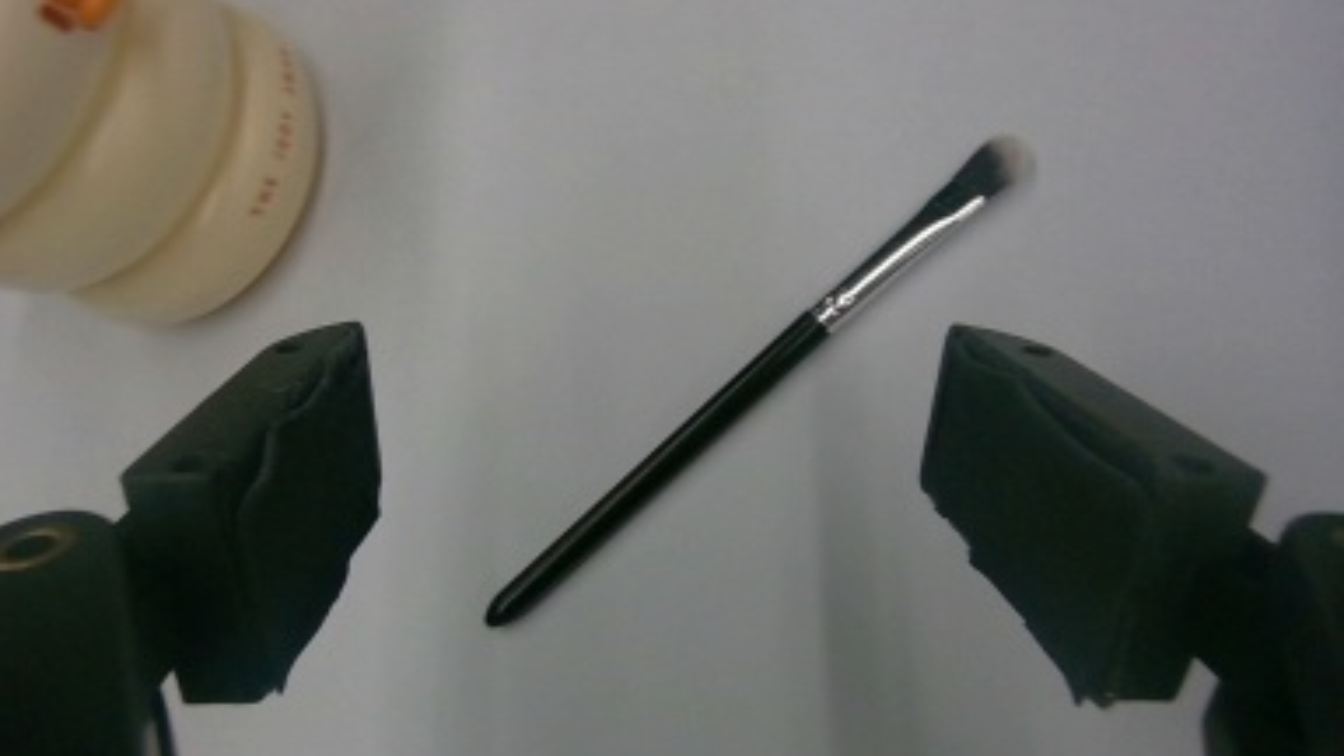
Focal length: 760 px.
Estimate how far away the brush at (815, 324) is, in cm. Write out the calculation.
Real size ≈ 15.9 cm
Endpoints: (483, 619), (1018, 146)
Apparent size = √((1018 - 483)² + (619 - 146)²) = 714 px
Depth = focal length · real size / apparent size = 760 · 15.9 / 714 = 16.9 cm
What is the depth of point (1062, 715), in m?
0.139
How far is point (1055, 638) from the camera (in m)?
0.082
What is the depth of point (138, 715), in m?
0.052
